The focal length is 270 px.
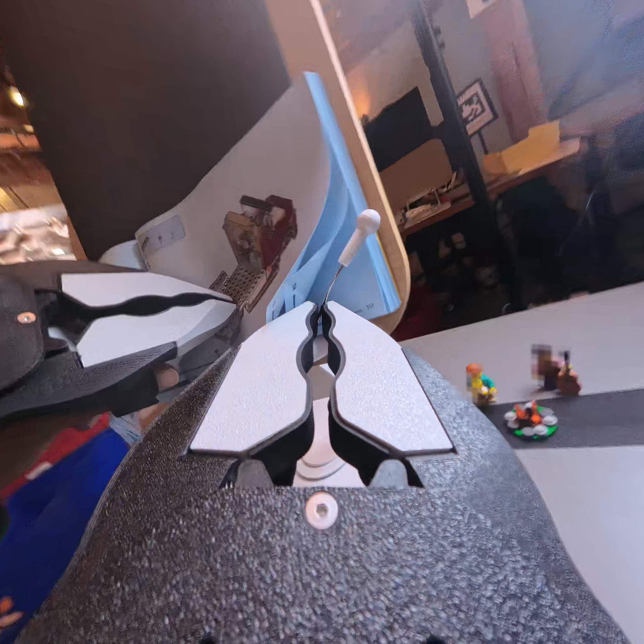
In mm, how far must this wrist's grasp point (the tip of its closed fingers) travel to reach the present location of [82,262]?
142

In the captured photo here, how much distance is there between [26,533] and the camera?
29.9cm

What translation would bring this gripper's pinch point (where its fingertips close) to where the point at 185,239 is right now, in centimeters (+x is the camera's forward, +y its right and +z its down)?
(4.9, -9.7, -5.0)

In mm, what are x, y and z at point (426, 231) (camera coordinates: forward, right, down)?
(1446, 561, -485)

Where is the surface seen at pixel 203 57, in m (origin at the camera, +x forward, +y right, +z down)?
(0.166, -0.073, -0.162)

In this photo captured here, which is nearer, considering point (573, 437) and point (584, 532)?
point (584, 532)

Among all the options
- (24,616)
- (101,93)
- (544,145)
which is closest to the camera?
(101,93)

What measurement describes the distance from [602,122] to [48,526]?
5.718 feet

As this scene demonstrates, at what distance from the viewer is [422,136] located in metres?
1.19

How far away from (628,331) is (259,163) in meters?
0.34

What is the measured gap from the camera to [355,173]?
147 millimetres

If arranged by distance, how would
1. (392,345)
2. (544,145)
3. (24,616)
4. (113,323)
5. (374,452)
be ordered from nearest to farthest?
(374,452), (392,345), (113,323), (24,616), (544,145)

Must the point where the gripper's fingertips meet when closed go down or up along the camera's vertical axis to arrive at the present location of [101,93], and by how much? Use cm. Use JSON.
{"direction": "up", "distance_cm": 16.3}

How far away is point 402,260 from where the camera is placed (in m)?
0.15

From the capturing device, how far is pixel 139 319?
0.495 ft

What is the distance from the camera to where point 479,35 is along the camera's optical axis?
1.75 m

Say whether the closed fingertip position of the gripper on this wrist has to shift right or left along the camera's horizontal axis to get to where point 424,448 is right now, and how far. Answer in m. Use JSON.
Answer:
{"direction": "right", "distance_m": 0.025}

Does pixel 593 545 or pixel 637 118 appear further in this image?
pixel 637 118

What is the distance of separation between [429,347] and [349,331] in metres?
0.30

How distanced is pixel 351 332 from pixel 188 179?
0.17 meters

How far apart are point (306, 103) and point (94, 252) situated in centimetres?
23.6

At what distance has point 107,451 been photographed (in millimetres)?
470

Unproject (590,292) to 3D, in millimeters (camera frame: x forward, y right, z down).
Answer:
(1255, 1247, -138)

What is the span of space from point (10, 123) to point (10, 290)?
4655 mm

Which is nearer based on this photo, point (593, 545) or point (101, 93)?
point (593, 545)

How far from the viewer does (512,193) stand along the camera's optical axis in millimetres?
1217

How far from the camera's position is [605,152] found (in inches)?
53.56
